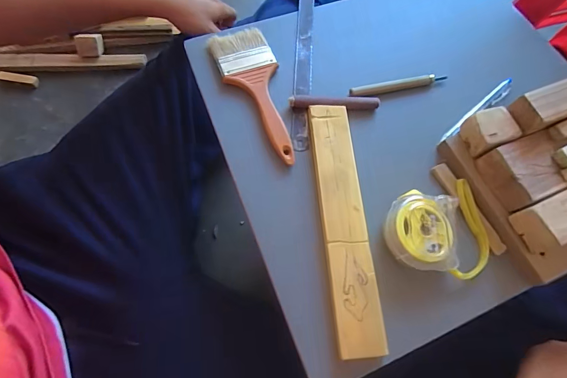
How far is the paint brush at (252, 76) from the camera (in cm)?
39.1
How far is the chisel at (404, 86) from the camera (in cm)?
40.3
